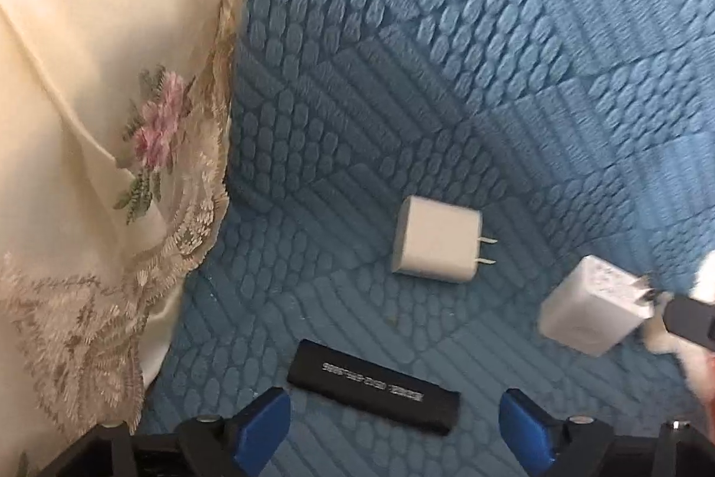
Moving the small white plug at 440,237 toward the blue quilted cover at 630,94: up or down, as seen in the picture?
Up
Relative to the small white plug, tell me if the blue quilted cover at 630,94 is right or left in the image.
Right
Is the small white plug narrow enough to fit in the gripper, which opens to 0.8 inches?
No
